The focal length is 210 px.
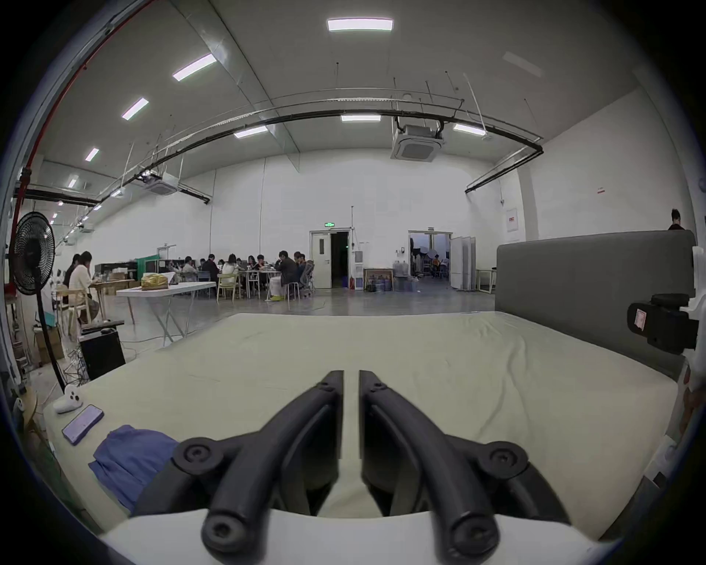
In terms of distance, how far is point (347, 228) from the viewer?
7.299 m

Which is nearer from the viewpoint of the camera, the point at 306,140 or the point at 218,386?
the point at 218,386

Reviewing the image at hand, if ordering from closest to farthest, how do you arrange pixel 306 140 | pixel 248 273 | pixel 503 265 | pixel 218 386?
1. pixel 218 386
2. pixel 503 265
3. pixel 248 273
4. pixel 306 140

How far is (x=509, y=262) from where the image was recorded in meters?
1.194

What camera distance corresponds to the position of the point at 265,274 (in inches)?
210.28

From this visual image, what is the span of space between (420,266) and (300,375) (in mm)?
8076

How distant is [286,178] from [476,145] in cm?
739.2

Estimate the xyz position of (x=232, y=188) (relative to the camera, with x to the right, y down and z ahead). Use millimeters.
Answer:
(-4913, -3902, 7086)

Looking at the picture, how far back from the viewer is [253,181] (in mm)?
7080

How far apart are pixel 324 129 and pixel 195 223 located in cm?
659.5

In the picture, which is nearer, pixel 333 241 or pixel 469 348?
pixel 469 348

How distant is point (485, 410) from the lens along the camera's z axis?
1.211 ft

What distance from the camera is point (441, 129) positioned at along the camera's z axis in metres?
3.100

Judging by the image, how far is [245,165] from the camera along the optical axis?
7001 millimetres

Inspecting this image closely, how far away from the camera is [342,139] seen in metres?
6.334

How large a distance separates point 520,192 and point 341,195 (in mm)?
6939

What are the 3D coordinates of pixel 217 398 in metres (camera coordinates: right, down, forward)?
(-0.354, 0.302, 0.419)

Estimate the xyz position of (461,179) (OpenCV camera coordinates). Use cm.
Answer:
(440.2, -423.7, 706.7)

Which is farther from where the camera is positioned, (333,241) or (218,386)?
(333,241)

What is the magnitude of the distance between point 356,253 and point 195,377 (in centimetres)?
693.3

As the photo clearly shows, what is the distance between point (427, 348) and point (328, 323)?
0.615m

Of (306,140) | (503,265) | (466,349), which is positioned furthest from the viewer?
(306,140)

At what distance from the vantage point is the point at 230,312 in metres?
3.691
